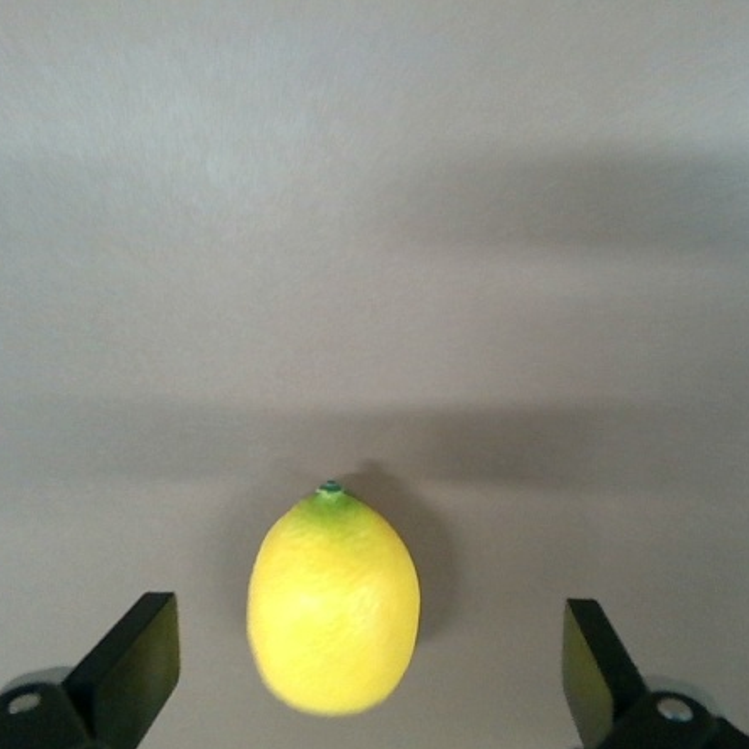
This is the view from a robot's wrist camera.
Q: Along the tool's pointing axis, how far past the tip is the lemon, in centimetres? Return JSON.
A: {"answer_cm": 2.5}
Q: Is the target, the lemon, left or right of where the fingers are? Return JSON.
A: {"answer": "left"}
